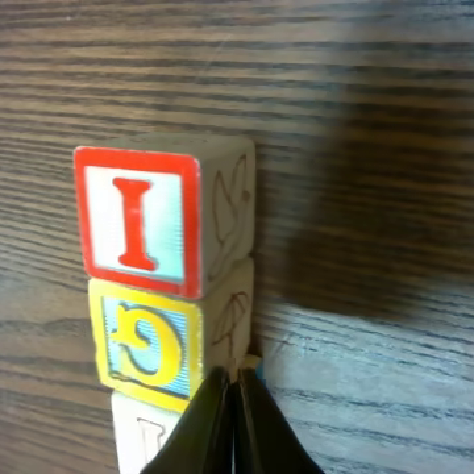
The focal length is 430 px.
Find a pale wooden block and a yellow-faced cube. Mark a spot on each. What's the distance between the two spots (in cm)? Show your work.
Pale wooden block: pixel (165, 183), depth ≈ 8.2 cm
Yellow-faced cube: pixel (165, 336), depth ≈ 9.3 cm
Offset across the image ≈ 3.2 cm
Depth offset = 9.3 - 8.2 = 1.1 cm
Total distance = √(offset across the image² + depth offset²) = √(3.2² + 1.1²) = 3.4 cm
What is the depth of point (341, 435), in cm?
11.9
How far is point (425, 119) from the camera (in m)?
0.088
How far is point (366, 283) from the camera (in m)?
0.103
